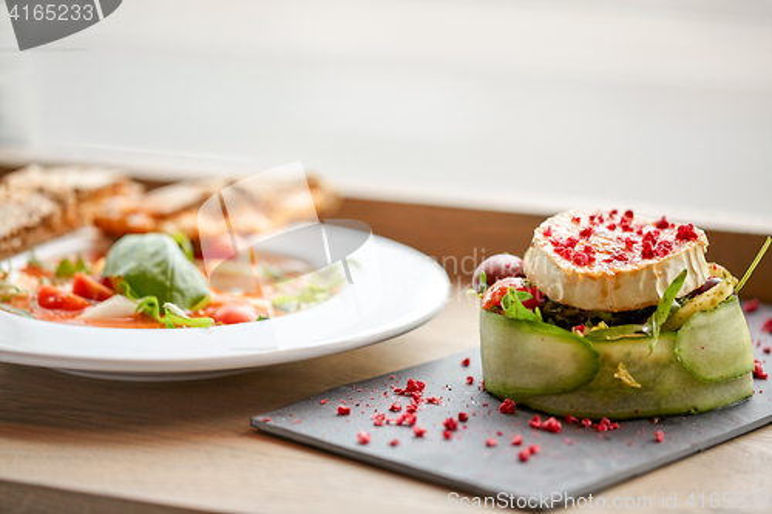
Planning a pinch grasp: is the basil leaf seen at (158, 269) narrower than the 0.7 inches finger gap? Write 1 for yes and 0 for no.
=> 0
